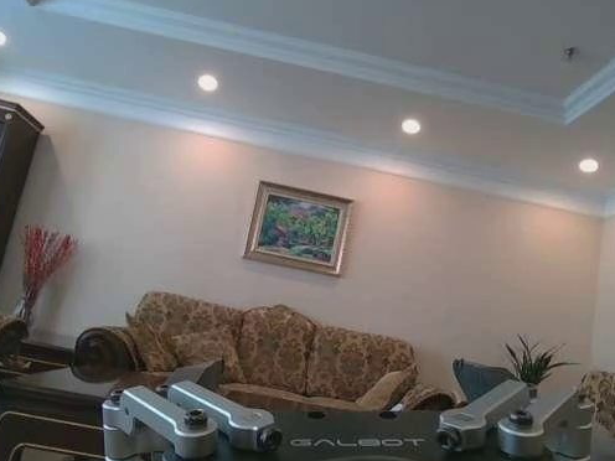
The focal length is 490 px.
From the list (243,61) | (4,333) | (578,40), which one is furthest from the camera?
(243,61)

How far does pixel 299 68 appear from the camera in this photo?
3195 mm

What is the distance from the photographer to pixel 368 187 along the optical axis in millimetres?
4061

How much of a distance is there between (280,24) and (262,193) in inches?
53.95

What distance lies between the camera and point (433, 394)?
2.787 metres

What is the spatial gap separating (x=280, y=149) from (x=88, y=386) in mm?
2671

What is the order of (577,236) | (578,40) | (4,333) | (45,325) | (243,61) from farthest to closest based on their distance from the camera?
(577,236) > (45,325) > (243,61) > (578,40) > (4,333)

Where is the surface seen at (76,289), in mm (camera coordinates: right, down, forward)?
(-1768, 453, 3705)

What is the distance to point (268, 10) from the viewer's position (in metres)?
2.886

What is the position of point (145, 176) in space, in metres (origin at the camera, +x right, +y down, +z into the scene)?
(-1.296, -0.428, 3.934)

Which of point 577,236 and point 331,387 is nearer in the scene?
point 331,387

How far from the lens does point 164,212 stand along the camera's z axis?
388.4 cm

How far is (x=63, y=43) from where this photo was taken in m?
3.489

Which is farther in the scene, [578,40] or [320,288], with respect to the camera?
[320,288]

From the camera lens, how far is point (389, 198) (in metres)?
4.053

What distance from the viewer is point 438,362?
3791 millimetres

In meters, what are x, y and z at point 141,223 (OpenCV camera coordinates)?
(-1.304, -0.050, 3.851)

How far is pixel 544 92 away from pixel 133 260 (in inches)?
124.28

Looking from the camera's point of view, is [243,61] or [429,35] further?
[243,61]

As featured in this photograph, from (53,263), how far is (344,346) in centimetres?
224.4

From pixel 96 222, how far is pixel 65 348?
50.53 inches

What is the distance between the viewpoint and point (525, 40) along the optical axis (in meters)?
2.682

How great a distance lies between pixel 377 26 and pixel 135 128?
2.180 metres
